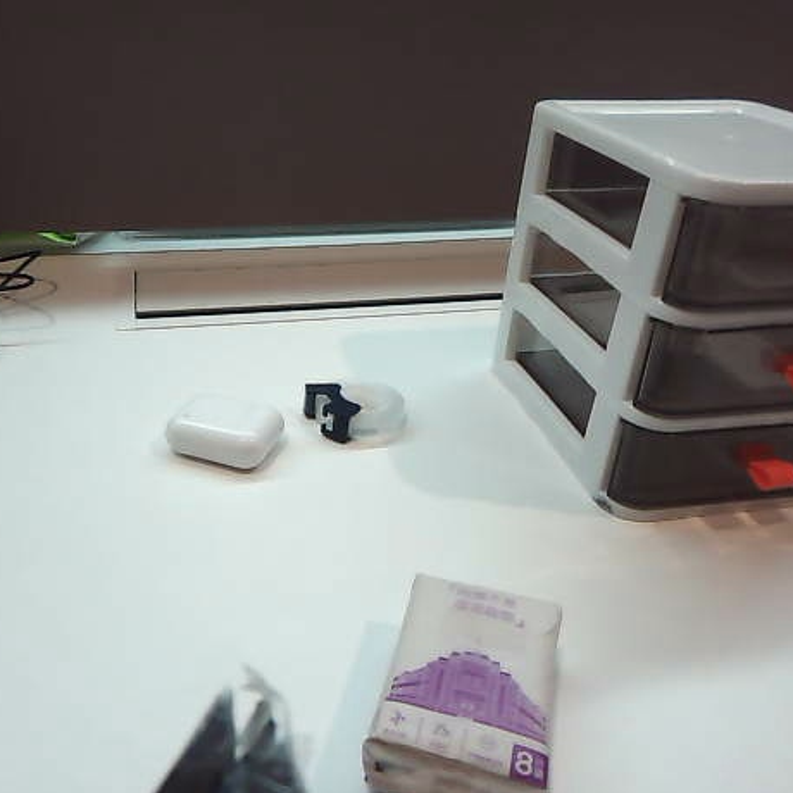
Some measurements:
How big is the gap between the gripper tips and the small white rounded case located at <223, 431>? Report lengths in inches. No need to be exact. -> 12 in
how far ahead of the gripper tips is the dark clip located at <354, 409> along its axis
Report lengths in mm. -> 302 mm
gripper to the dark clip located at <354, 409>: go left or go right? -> Right
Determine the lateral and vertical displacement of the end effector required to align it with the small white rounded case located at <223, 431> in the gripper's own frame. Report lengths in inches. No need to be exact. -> Left by 2 in and down by 5 in
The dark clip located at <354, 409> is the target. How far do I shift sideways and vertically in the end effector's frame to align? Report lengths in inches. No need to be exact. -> Right by 1 in and down by 5 in
